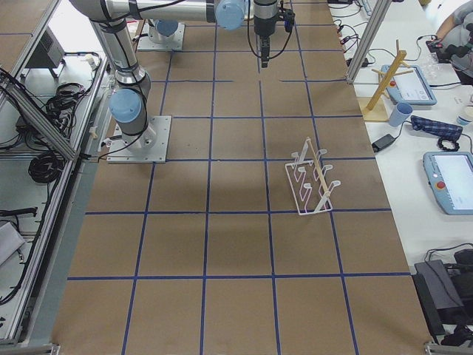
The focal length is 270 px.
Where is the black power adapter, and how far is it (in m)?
(382, 143), 1.284 m
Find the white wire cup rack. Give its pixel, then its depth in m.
(307, 172), 1.145 m
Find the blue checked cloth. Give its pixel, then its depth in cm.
(433, 127), 130.7 cm
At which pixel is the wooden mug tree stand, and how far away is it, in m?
(374, 107), 1.391 m
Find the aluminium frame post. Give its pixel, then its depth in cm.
(379, 15), 110.1 cm
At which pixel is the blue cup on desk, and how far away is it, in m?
(402, 110), 1.306 m
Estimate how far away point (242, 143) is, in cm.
122.2
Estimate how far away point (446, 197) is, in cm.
113.6
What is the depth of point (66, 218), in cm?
190.7
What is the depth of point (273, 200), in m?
1.086
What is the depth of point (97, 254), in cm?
98.5
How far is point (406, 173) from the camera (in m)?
1.229
